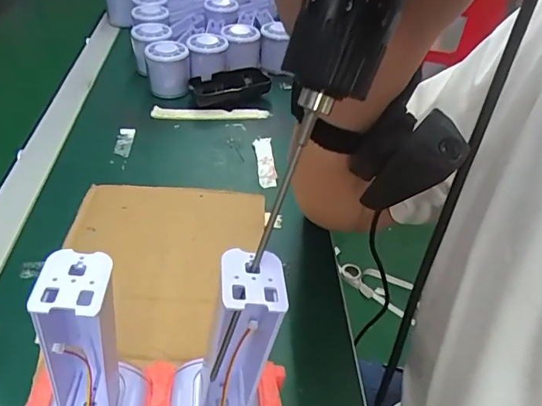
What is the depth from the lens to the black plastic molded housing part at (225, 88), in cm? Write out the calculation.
Edges: (192, 97), (270, 80)
True span across the line of sight ≈ 10.7 cm
Apparent span = √((270 - 192)² + (97 - 80)²) = 80 px
Focal length ≈ 450 px
Distance = focal length · true span / apparent span = 450 · 10.7 / 80 = 60.2 cm
